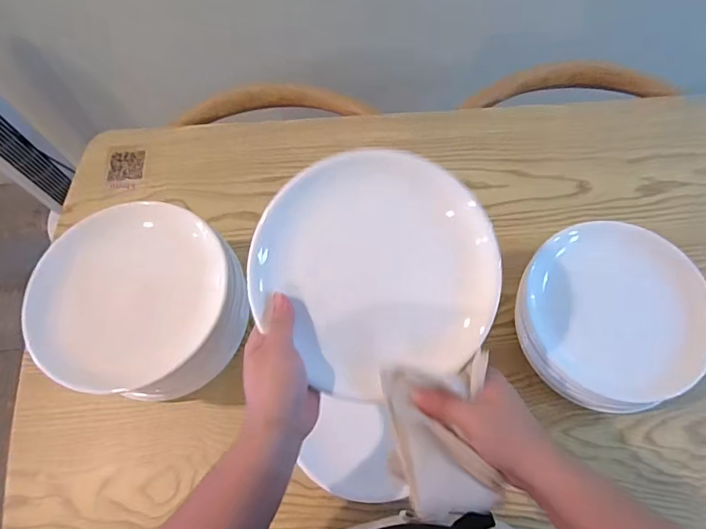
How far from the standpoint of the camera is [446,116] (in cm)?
70.7

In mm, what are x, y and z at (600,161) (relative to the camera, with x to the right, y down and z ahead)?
(359, -149, 665)

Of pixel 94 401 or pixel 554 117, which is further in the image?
pixel 554 117

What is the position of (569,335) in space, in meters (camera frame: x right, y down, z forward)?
(0.227, 0.075, 0.478)

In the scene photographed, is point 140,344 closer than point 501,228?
Yes

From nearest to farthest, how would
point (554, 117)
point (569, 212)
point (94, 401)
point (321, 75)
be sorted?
point (94, 401), point (569, 212), point (554, 117), point (321, 75)

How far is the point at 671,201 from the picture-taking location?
2.046ft

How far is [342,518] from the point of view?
0.499 m

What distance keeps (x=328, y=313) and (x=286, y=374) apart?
0.062 metres

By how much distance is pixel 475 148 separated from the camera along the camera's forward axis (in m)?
0.675

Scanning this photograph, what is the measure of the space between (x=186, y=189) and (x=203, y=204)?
0.123ft

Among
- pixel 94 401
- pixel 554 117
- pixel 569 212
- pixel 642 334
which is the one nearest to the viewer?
pixel 642 334

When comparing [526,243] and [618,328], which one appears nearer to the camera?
[618,328]

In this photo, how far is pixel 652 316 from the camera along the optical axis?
46.7 centimetres

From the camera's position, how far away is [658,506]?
1.583 ft

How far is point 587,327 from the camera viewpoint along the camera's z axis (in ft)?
1.562

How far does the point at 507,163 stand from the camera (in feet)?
2.190

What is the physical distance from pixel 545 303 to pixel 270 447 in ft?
1.045

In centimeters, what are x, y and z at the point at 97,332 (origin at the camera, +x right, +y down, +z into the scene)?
(-27.1, 7.3, 49.5)

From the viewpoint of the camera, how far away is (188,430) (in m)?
0.541

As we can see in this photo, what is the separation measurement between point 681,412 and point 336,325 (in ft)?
1.410

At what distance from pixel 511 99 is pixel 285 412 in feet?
2.157

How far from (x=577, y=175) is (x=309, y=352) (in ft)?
1.609
